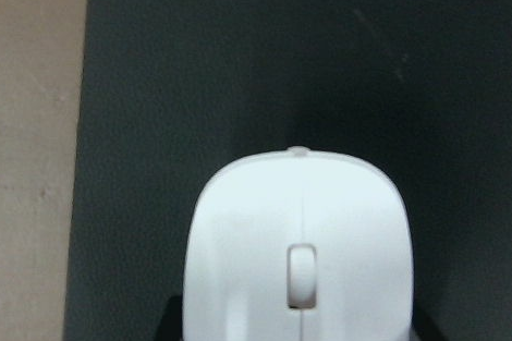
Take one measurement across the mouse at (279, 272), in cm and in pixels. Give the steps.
True span ≈ 5.6 cm
Opposite edges: (184, 272), (412, 272)
Span in pixels = 412 − 184 = 228 px
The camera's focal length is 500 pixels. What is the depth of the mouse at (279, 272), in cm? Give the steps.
Distance from the camera = focal length × true span / span in pixels = 500 × 5.6 / 228 = 12.3 cm
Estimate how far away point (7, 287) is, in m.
0.171
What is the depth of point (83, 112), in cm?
16.0
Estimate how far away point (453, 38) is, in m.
0.162
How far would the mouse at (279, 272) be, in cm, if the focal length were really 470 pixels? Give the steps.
Distance from the camera = focal length × true span / span in pixels = 470 × 5.6 / 228 = 11.5 cm
